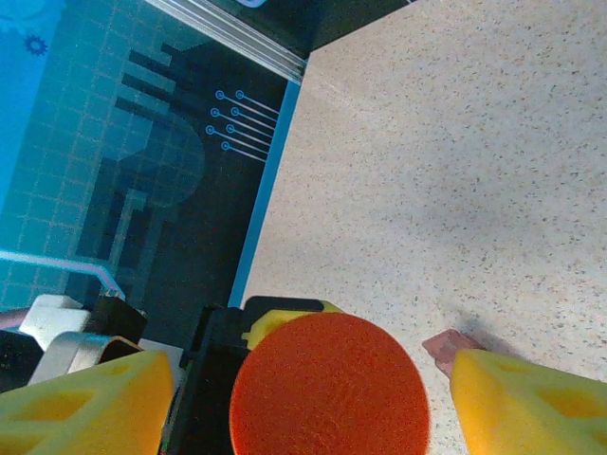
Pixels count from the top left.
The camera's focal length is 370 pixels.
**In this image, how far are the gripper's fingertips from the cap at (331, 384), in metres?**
0.010

